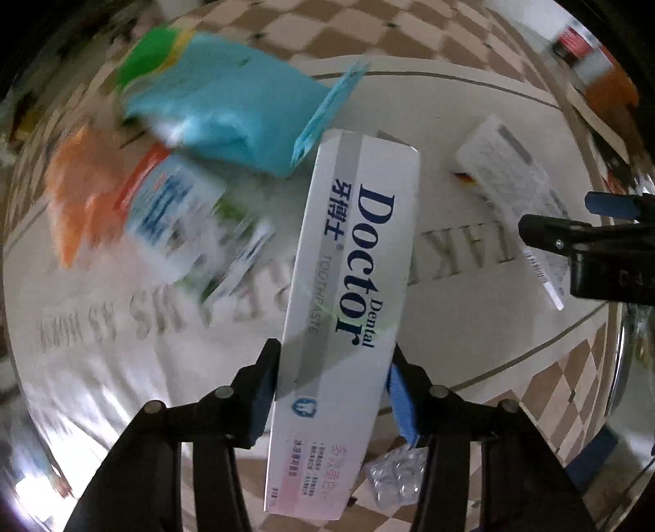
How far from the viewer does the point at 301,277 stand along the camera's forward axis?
3.66 inches

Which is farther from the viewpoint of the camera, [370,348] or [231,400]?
[370,348]

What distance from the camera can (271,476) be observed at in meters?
0.091

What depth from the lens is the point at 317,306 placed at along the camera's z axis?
0.303ft

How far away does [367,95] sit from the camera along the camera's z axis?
18.4 cm

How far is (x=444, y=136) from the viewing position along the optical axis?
0.187 m

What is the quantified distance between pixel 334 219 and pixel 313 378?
0.062 meters

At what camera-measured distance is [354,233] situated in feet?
0.307

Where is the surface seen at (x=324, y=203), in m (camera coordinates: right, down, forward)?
(-0.002, -0.029, 0.094)

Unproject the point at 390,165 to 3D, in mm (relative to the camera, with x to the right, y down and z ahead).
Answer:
(26, -47, 95)

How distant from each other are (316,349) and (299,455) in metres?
0.053

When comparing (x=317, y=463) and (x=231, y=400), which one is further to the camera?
(x=317, y=463)

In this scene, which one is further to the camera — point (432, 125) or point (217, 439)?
point (432, 125)

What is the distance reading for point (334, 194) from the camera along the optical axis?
3.70 inches

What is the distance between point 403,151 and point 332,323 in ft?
0.258

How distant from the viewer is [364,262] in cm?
9.3

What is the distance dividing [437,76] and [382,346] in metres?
0.284

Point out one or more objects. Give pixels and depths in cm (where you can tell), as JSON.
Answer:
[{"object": "blue box", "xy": [229, 109]}, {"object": "white-blue carton", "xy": [346, 307], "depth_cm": 9.3}, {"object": "orange packet", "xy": [86, 184]}]
